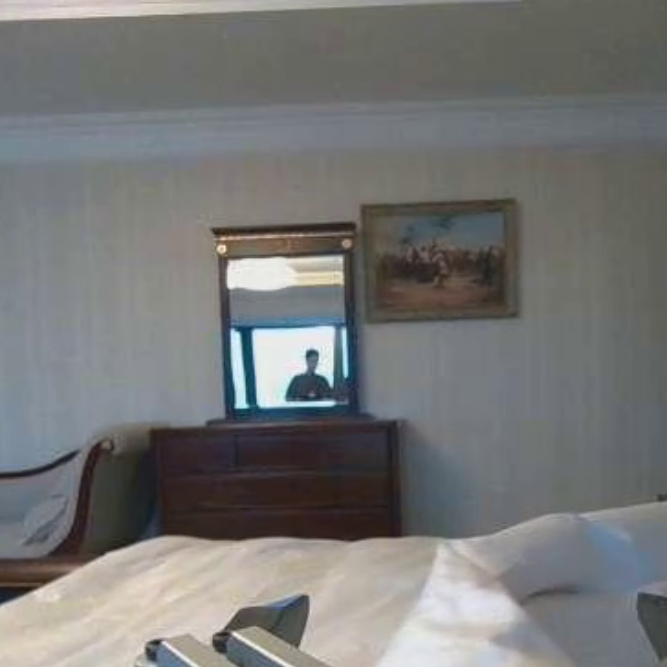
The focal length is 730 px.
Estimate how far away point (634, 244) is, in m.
3.727
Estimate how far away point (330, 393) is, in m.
3.768
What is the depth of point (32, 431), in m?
3.825
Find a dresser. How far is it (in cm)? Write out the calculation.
Pixel: (319, 479)
Edge pixels: (159, 483), (399, 478)
Span in pixels = sqrt((399 - 159)^2 + (483 - 478)^2) = 240 px
Actual span: about 111.7 cm
Distance = focal length * actual span / span in pixels = 730 * 111.7 / 240 = 339.8 cm
